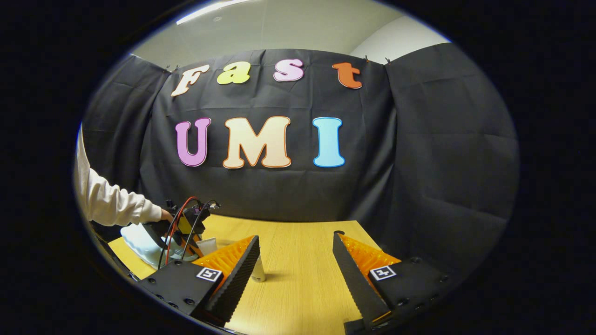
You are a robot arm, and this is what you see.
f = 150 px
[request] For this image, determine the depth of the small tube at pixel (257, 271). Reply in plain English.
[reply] Along the camera's viewing axis, the small tube at pixel (257, 271) is 0.309 m out.
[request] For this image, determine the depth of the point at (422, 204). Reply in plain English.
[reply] Along the camera's viewing axis, the point at (422, 204) is 0.564 m out.
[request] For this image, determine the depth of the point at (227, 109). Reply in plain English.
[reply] Along the camera's viewing axis, the point at (227, 109) is 0.768 m out.
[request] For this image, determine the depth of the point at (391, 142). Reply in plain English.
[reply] Along the camera's viewing axis, the point at (391, 142) is 0.761 m out.
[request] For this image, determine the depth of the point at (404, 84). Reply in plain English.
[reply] Along the camera's viewing axis, the point at (404, 84) is 0.589 m out.
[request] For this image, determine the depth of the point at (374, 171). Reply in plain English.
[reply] Along the camera's viewing axis, the point at (374, 171) is 0.785 m out.
